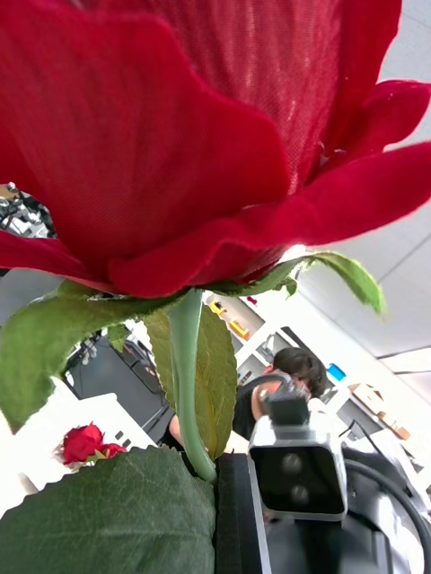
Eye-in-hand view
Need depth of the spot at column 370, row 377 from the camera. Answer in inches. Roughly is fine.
It's roughly 218 in from the lens.
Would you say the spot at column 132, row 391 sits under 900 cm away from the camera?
Yep
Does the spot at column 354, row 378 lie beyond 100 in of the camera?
Yep
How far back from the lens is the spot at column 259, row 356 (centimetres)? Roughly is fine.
That's 575 cm.
